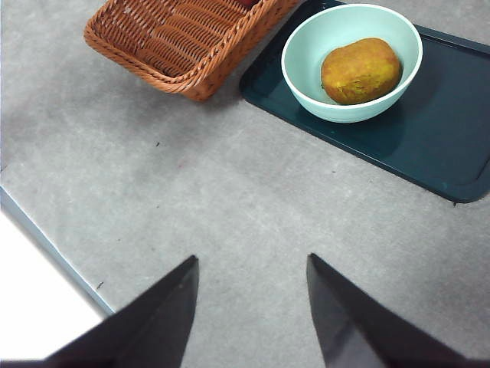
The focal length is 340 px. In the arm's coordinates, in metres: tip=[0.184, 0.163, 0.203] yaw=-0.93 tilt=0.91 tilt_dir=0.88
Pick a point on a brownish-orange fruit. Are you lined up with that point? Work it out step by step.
Brownish-orange fruit: at (361, 70)
Spot straight below the gripper: (313, 327)
Offset right in the picture ≈ 0.065 m
Offset up in the picture ≈ 0.206 m
Picture right, in the arm's axes = (cos(yaw), sin(yaw)) = (cos(-0.93), sin(-0.93)) = (0.598, -0.802)
Picture up, in the arm's axes = (-sin(yaw), cos(yaw)) = (0.802, 0.598)
Move = offset right × picture right + offset up × picture up = 0.065 × (0.598, -0.802) + 0.206 × (0.802, 0.598) = (0.204, 0.071) m
New position = tip + move = (0.184, 0.163) + (0.204, 0.071) = (0.388, 0.234) m
Distance to move = √(0.204² + 0.071²) = 0.216 m
Lined up (within 0.02 m)? 0.216 ≥ 0.02, so no
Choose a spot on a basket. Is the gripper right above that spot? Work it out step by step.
Basket: at (182, 45)
Spot straight below the gripper: (313, 327)
Offset right in the picture ≈ -0.134 m
Offset up in the picture ≈ 0.327 m
Picture right, in the arm's axes = (cos(yaw), sin(yaw)) = (cos(-0.93), sin(-0.93)) = (0.598, -0.802)
Picture up, in the arm's axes = (-sin(yaw), cos(yaw)) = (0.802, 0.598)
Move = offset right × picture right + offset up × picture up = -0.134 × (0.598, -0.802) + 0.327 × (0.802, 0.598) = (0.182, 0.303) m
New position = tip + move = (0.184, 0.163) + (0.182, 0.303) = (0.366, 0.466) m
Distance to move = √(0.182² + 0.303²) = 0.353 m
Lined up (within 0.02 m)? 0.353 ≥ 0.02, so no
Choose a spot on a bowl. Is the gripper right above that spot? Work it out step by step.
Bowl: at (335, 27)
Spot straight below the gripper: (313, 327)
Offset right in the picture ≈ 0.049 m
Offset up in the picture ≈ 0.269 m
Picture right, in the arm's axes = (cos(yaw), sin(yaw)) = (cos(-0.93), sin(-0.93)) = (0.598, -0.802)
Picture up, in the arm's axes = (-sin(yaw), cos(yaw)) = (0.802, 0.598)
Move = offset right × picture right + offset up × picture up = 0.049 × (0.598, -0.802) + 0.269 × (0.802, 0.598) = (0.245, 0.122) m
New position = tip + move = (0.184, 0.163) + (0.245, 0.122) = (0.429, 0.285) m
Distance to move = √(0.245² + 0.122²) = 0.274 m
Lined up (within 0.02 m)? 0.274 ≥ 0.02, so no
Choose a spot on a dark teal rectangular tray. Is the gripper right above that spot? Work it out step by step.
Dark teal rectangular tray: at (429, 139)
Spot straight below the gripper: (313, 327)
Offset right in the picture ≈ 0.118 m
Offset up in the picture ≈ 0.154 m
Picture right, in the arm's axes = (cos(yaw), sin(yaw)) = (cos(-0.93), sin(-0.93)) = (0.598, -0.802)
Picture up, in the arm's axes = (-sin(yaw), cos(yaw)) = (0.802, 0.598)
Move = offset right × picture right + offset up × picture up = 0.118 × (0.598, -0.802) + 0.154 × (0.802, 0.598) = (0.194, -0.003) m
New position = tip + move = (0.184, 0.163) + (0.194, -0.003) = (0.378, 0.160) m
Distance to move = √(0.194² + (-0.003)²) = 0.194 m
Lined up (within 0.02 m)? 0.194 ≥ 0.02, so no
